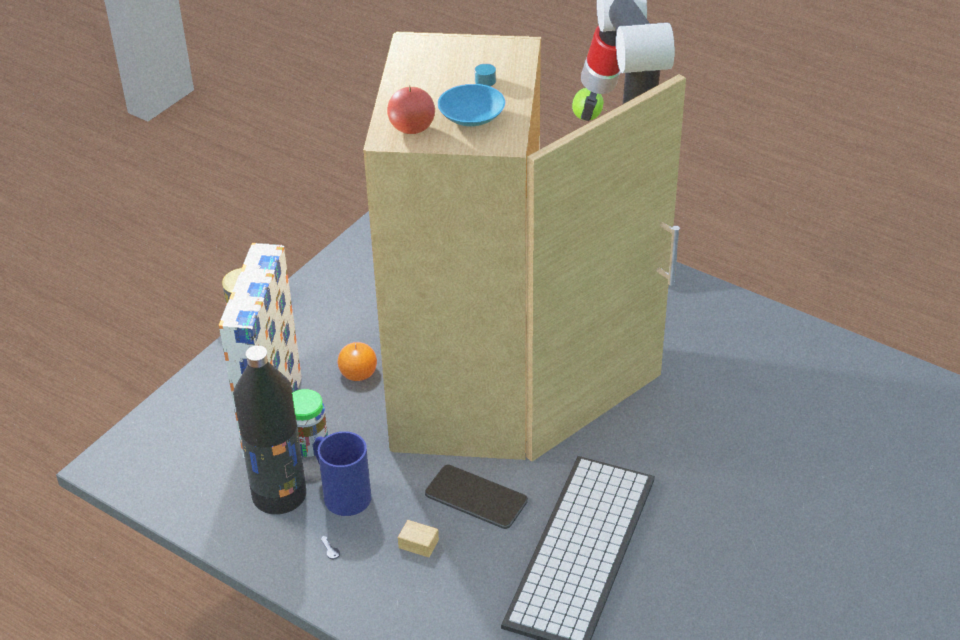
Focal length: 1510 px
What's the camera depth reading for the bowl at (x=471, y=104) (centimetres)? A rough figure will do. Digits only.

216

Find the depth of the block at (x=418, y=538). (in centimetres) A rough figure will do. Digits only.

232

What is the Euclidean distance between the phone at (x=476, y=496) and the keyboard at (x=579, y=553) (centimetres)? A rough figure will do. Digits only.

20

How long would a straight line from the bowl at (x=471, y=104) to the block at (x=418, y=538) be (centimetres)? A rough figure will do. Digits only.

67

